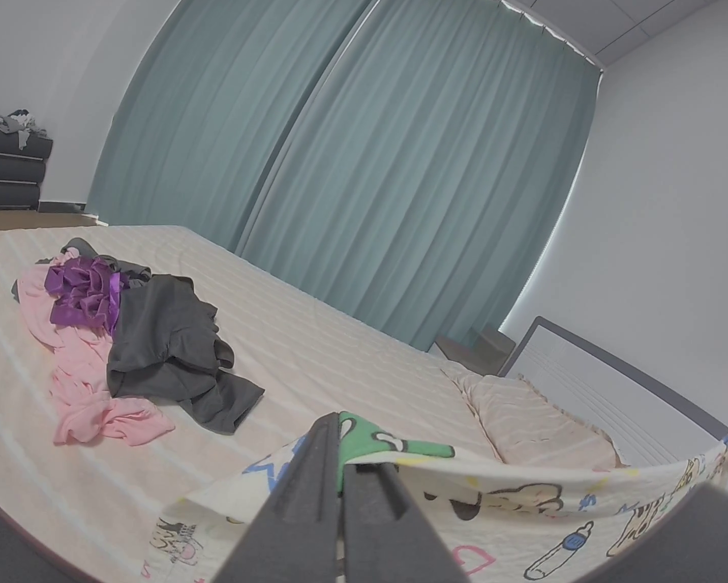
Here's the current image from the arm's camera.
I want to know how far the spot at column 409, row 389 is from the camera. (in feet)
2.8 ft
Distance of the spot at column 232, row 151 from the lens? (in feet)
4.7 ft
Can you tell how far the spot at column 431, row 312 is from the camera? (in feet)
5.5 ft
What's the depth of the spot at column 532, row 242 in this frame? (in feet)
5.1 ft
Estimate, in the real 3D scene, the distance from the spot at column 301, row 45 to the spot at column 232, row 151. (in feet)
2.8 ft
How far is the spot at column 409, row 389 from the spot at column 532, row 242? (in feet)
4.4 ft
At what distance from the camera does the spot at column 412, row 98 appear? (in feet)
4.5 ft
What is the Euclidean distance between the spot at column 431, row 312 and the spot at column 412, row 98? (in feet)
4.4 ft
